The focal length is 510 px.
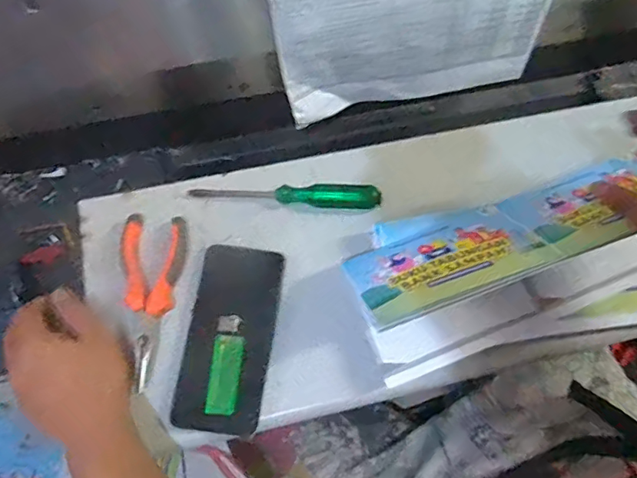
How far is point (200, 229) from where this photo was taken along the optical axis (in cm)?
49.5

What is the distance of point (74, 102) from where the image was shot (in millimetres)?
573

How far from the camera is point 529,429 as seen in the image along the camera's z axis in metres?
0.480

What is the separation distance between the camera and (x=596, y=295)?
0.432 meters

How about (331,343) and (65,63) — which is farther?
(65,63)

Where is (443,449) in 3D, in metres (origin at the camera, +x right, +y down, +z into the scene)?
(0.127, 0.215, 0.509)

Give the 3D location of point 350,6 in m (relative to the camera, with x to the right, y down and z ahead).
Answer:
(0.032, -0.229, 0.501)

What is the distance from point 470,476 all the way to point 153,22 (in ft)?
1.843

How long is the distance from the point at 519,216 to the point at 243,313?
26.5 cm

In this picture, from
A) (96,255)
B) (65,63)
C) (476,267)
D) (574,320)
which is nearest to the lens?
(476,267)

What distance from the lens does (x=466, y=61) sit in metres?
0.582

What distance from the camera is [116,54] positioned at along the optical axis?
0.565 metres

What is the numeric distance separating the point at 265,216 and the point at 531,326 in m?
0.268

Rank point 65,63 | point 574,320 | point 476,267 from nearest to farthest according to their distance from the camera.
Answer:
point 476,267 → point 574,320 → point 65,63

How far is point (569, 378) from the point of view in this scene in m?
0.503

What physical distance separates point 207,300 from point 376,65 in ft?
1.031

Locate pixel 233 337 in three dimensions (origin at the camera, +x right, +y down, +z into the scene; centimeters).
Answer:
(-7.4, 8.7, 45.4)

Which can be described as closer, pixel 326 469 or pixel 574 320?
pixel 574 320

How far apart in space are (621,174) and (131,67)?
0.517 metres

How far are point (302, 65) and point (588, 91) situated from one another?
429 millimetres

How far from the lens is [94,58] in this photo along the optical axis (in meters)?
0.557

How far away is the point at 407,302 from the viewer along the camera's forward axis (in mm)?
379
